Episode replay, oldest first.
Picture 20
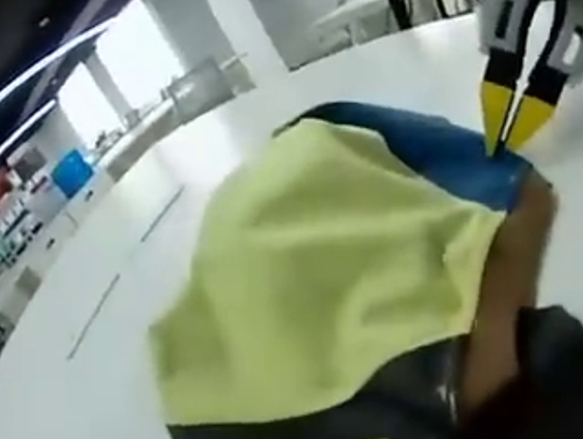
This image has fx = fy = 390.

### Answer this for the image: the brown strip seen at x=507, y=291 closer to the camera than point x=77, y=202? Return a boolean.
True

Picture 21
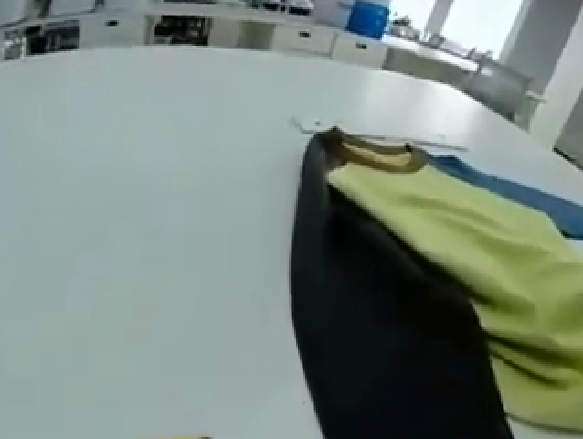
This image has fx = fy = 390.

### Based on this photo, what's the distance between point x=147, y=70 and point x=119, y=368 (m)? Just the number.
0.638

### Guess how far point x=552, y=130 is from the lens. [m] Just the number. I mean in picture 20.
0.227

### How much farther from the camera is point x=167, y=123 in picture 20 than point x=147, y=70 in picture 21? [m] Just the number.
2.335

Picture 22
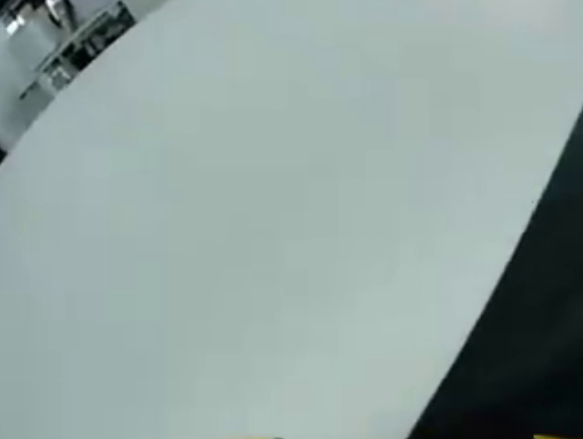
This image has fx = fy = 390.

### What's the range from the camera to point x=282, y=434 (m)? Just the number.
0.143

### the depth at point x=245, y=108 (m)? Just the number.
0.285

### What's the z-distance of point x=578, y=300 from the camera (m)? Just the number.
0.115

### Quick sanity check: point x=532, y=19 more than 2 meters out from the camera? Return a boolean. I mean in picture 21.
True

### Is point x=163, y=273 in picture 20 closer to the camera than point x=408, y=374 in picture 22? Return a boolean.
False

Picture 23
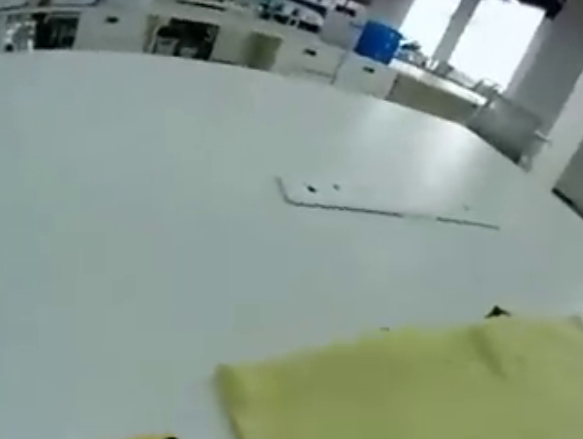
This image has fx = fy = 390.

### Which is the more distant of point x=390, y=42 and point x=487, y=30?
point x=487, y=30

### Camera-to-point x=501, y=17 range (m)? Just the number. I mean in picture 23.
4.811

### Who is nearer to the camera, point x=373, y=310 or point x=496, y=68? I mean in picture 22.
point x=373, y=310

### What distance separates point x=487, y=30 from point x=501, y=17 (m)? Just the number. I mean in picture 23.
0.334

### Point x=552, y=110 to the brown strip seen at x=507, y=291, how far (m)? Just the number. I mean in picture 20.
0.125

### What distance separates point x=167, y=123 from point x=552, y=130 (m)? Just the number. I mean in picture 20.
3.122

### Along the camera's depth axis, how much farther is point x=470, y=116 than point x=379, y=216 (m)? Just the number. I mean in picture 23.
2.416

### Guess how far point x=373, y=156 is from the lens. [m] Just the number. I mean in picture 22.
0.202

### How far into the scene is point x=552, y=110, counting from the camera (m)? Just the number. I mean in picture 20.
0.189

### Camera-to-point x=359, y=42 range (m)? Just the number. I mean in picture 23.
2.522

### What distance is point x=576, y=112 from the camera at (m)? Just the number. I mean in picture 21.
4.032

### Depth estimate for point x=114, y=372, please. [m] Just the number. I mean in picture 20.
0.299

